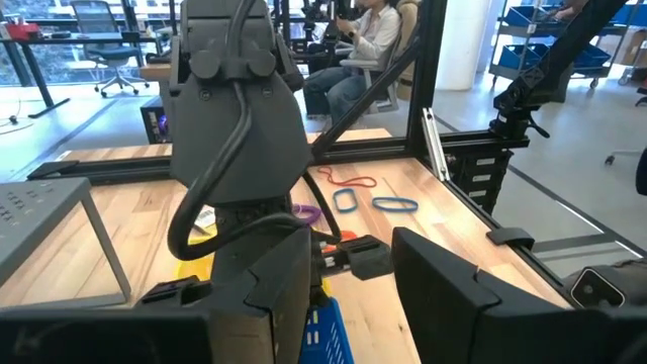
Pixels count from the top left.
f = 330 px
Prompt: What is the fingertip distance to the blue basket at column 325, row 345?
A. 19.7 inches B. 4.5 inches C. 9.4 inches
Response: C

